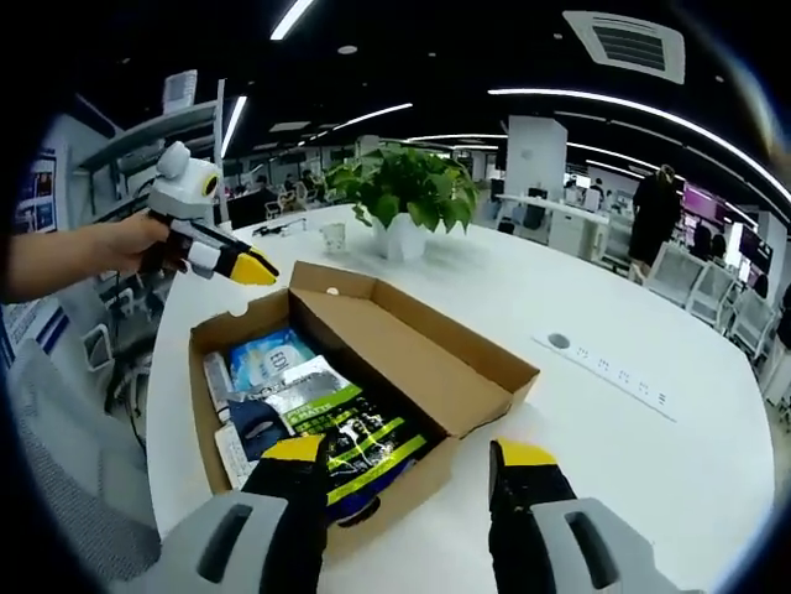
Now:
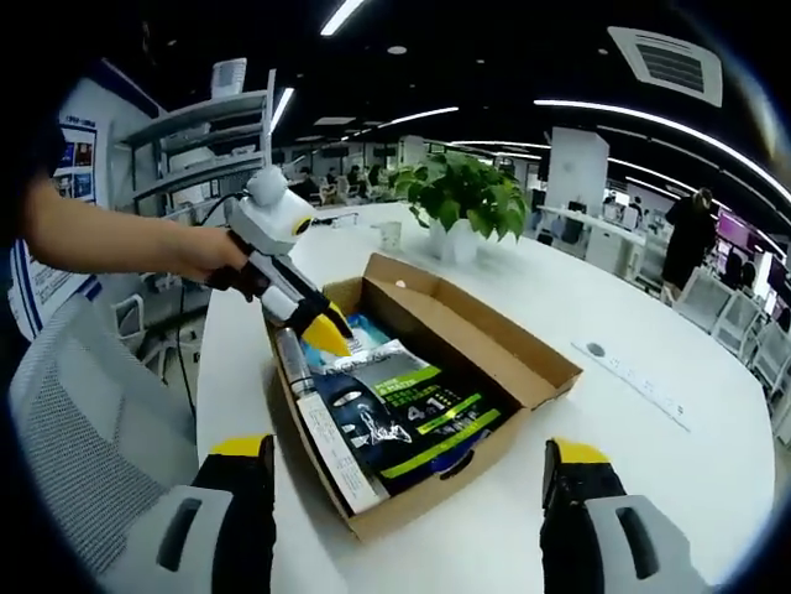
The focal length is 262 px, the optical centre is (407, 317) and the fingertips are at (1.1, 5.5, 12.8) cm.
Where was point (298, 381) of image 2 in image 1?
[223, 410]
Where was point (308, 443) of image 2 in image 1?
[222, 482]
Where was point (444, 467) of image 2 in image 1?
[349, 512]
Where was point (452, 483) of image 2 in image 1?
[372, 523]
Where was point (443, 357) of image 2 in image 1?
[365, 374]
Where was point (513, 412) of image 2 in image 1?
[439, 441]
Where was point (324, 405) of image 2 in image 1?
[238, 437]
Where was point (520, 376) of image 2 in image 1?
[462, 387]
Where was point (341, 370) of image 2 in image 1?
[259, 396]
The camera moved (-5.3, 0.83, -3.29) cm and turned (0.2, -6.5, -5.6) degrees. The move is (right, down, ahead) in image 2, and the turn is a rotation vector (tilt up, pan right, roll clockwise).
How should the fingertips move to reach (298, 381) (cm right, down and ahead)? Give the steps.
In image 1: (223, 410)
Lens distortion: too large to triangulate
Depth ≈ 25.9 cm
Right of the camera ≈ -11.7 cm
Down from the camera ≈ 6.9 cm
Offset = (right, down, depth) − fingertips = (-11.7, 6.9, 25.9) − (1.1, 5.5, 12.8) = (-12.8, 1.4, 13.1) cm
Would closing now pinch that exact spot? no
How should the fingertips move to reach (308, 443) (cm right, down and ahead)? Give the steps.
In image 1: (222, 482)
Lens distortion: too large to triangulate
Depth ≈ 16.4 cm
Right of the camera ≈ -7.2 cm
Down from the camera ≈ 9.1 cm
Offset = (right, down, depth) − fingertips = (-7.2, 9.1, 16.4) − (1.1, 5.5, 12.8) = (-8.3, 3.6, 3.6) cm
Would closing now pinch that exact spot? no
